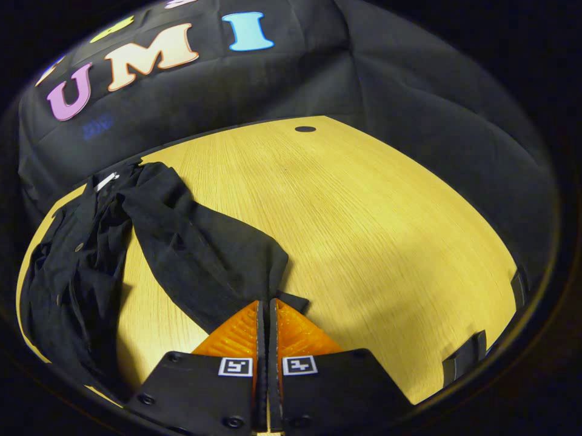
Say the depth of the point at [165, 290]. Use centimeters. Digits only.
14.4
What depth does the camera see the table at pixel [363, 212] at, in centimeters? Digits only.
21.1
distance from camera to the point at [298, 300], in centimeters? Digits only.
14.0
